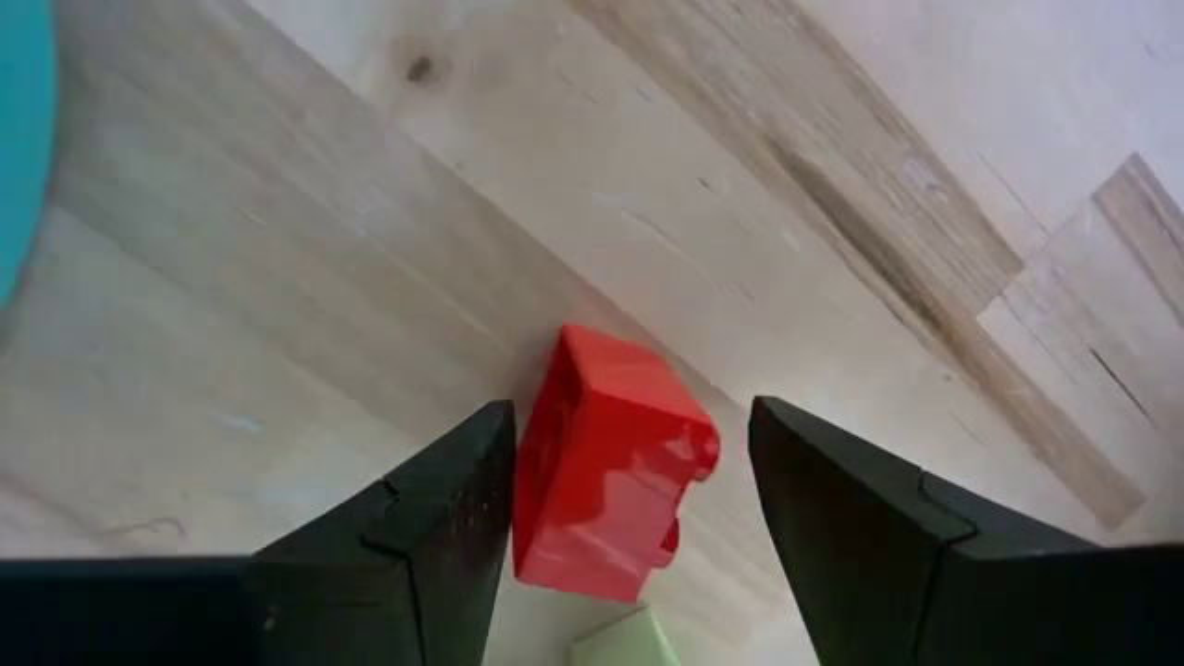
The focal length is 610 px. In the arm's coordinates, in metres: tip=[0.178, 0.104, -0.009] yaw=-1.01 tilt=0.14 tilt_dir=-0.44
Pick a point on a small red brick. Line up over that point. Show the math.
Small red brick: at (607, 461)
Where the gripper would land: (647, 433)
Gap right in the picture: about -0.010 m
Gap up in the picture: about 0.008 m, ignoring height (the point only appears below the landing spot because of the viewpoint)
Picture right, in the arm's axes = (cos(yaw), sin(yaw)) = (cos(-1.01), sin(-1.01)) = (0.532, -0.847)
Picture up, in the arm's axes = (-sin(yaw), cos(yaw)) = (0.847, 0.532)
Move = gap right * picture right + gap up * picture up = -0.010 * (0.532, -0.847) + 0.008 * (0.847, 0.532) = (0.001, 0.013) m
New position = tip + move = (0.178, 0.104) + (0.001, 0.013) = (0.179, 0.117) m
Length of the move = sqrt(0.001^2 + 0.013^2) = 0.013 m
Lined up already (within 0.02 m)? 0.013 < 0.02, so yes
